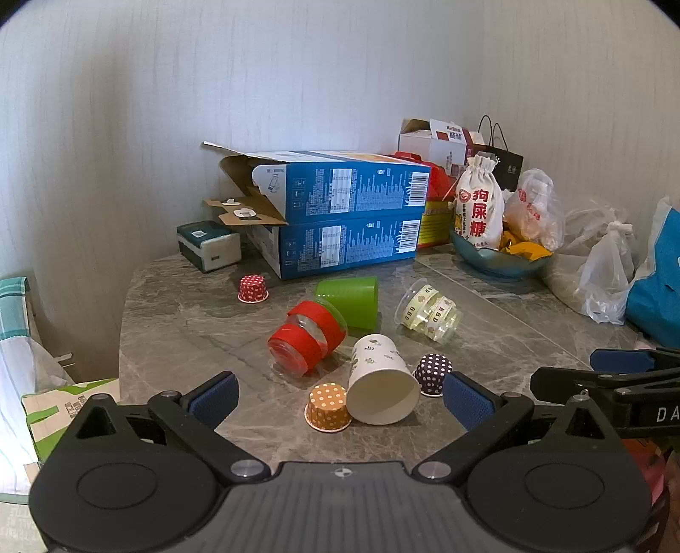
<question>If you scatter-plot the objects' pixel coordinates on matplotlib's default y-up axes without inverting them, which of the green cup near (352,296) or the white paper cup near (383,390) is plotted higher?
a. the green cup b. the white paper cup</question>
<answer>b</answer>
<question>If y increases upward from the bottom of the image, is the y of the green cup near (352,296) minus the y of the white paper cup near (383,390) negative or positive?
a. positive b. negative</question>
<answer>a</answer>
